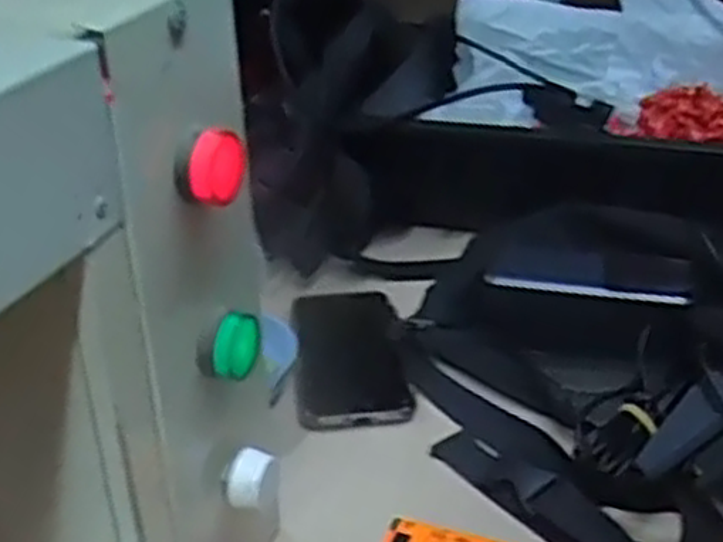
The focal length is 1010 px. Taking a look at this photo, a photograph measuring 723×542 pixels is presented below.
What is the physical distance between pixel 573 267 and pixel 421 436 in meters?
0.165

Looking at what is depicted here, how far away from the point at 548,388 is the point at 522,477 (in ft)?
0.264

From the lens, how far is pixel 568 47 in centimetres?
96.5

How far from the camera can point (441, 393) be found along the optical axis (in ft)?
1.979

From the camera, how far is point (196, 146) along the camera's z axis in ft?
1.168

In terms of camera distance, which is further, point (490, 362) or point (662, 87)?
point (662, 87)

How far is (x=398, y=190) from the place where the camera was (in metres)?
0.755

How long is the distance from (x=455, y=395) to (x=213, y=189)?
285 mm

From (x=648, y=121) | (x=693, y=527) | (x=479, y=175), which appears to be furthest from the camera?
(x=648, y=121)

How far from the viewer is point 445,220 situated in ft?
2.511

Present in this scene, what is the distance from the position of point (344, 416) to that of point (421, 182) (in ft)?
0.754

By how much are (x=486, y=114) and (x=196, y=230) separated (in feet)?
2.092

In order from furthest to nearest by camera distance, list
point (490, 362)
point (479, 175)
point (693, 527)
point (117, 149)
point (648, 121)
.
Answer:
1. point (648, 121)
2. point (479, 175)
3. point (490, 362)
4. point (693, 527)
5. point (117, 149)

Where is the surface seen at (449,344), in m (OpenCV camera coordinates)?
(0.055, 0.046, 0.631)

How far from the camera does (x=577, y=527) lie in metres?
0.500

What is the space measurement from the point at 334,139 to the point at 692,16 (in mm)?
404

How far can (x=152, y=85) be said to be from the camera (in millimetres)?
339

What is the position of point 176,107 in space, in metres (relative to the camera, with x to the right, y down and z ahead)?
(-0.064, -0.057, 0.352)

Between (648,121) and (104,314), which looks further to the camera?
(648,121)

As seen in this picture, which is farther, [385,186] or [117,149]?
[385,186]

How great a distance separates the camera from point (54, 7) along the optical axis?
33.7cm

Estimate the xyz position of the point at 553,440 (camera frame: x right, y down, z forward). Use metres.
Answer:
(0.104, 0.092, 0.541)

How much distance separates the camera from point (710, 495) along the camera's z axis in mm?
486
